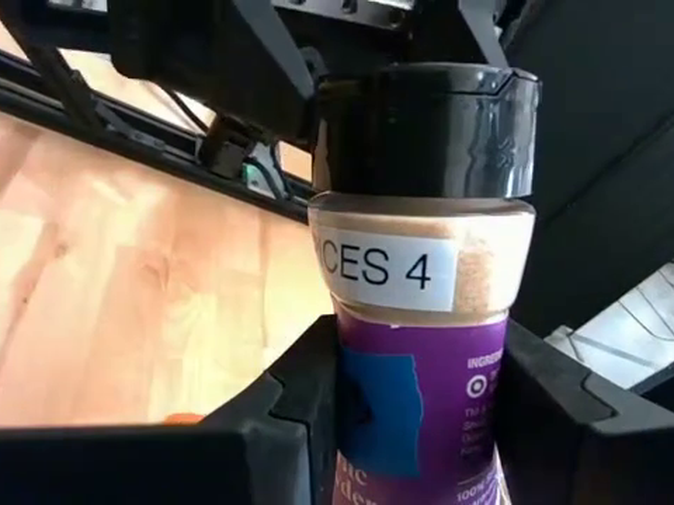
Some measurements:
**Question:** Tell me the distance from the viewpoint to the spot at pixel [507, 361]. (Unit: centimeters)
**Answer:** 8.1 cm

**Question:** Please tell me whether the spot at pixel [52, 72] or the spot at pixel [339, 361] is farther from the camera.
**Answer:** the spot at pixel [52, 72]

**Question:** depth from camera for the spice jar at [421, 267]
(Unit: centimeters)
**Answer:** 7.5 cm

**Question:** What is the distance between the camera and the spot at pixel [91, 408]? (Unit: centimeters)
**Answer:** 32.1 cm

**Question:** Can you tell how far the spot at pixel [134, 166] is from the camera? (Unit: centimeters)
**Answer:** 50.9 cm

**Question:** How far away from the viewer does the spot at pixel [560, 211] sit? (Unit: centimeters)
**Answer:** 141.8 cm

